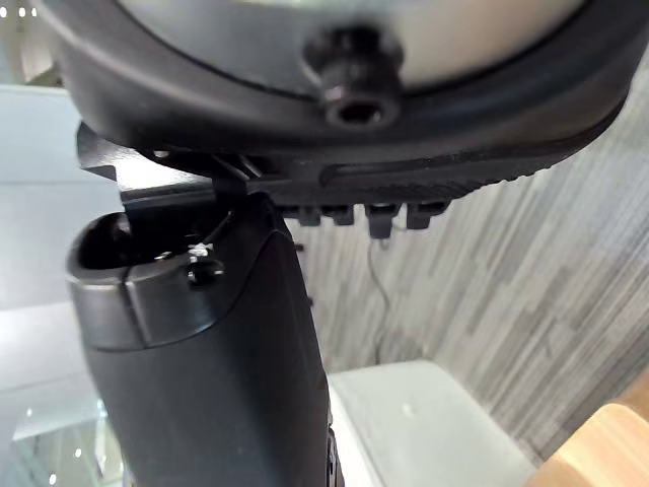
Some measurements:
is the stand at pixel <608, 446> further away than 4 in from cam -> Yes.
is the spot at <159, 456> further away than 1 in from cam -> Yes.
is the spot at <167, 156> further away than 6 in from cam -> No.
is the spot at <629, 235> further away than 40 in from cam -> No.
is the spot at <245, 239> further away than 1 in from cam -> Yes.
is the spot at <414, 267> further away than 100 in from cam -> No.
